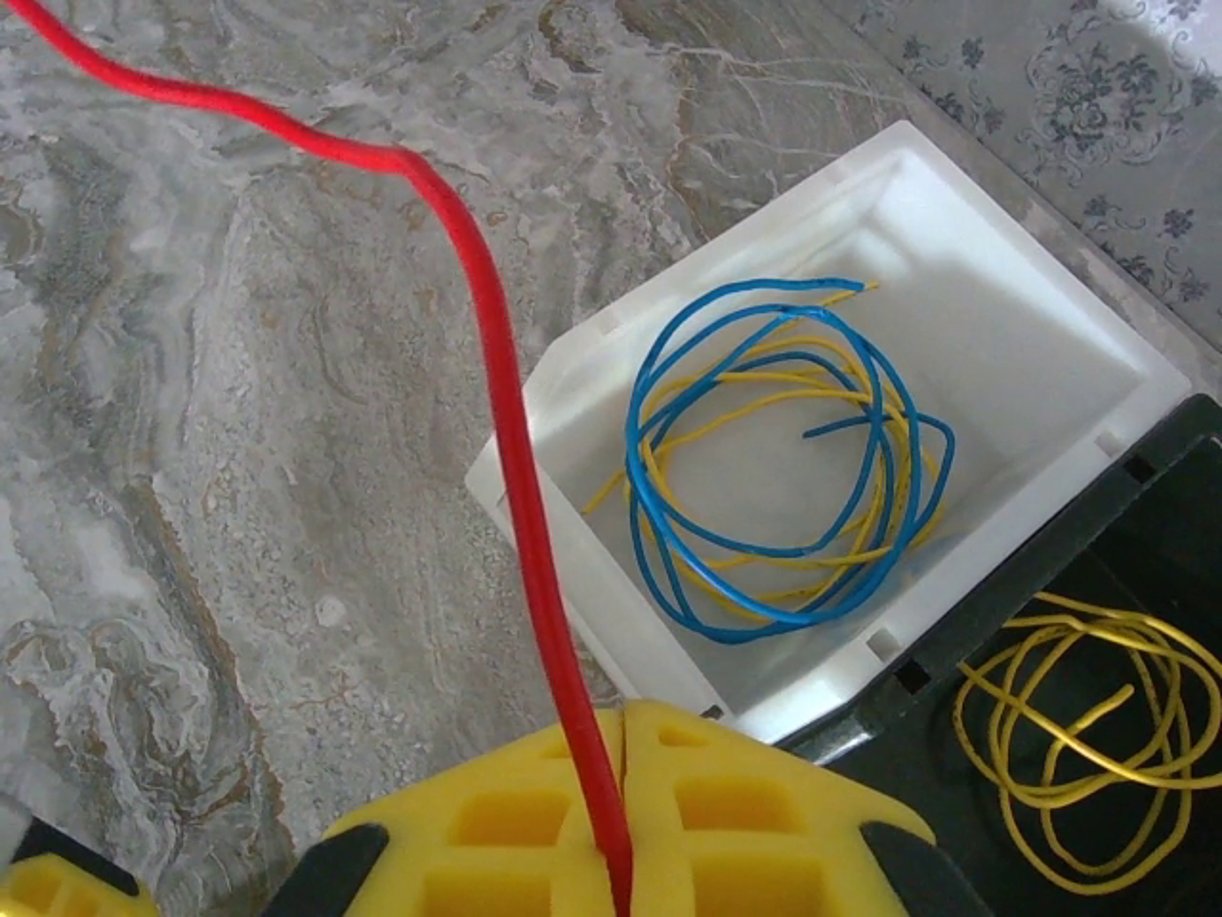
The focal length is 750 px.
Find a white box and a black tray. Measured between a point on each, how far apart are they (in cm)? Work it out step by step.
White box: pixel (1007, 352), depth ≈ 24.6 cm
Black tray: pixel (1135, 545), depth ≈ 25.0 cm
Difference in the image plane ≈ 7.9 cm
Depth difference = 25.0 - 24.6 = 0.4 cm
Straight-line distance = sqrt(difference in the image plane^2 + depth difference^2) = sqrt(7.9^2 + 0.4^2) = 7.9 cm
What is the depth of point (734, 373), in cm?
27.6
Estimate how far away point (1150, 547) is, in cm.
24.5
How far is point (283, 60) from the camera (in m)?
0.340
